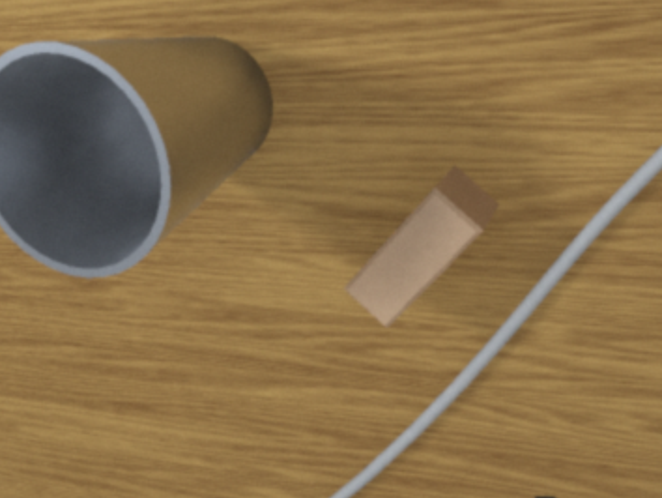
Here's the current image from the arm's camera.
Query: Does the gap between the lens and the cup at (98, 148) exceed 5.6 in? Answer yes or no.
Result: Yes.
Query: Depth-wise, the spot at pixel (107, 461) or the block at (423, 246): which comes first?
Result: The block at (423, 246).
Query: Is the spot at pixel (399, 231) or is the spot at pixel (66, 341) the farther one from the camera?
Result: The spot at pixel (66, 341).
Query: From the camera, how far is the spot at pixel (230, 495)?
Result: 16.2 in.
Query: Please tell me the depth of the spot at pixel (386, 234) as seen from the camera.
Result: 13.2 in.
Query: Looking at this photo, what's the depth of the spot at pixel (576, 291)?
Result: 12.4 in.
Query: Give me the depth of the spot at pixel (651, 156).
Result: 11.3 in.
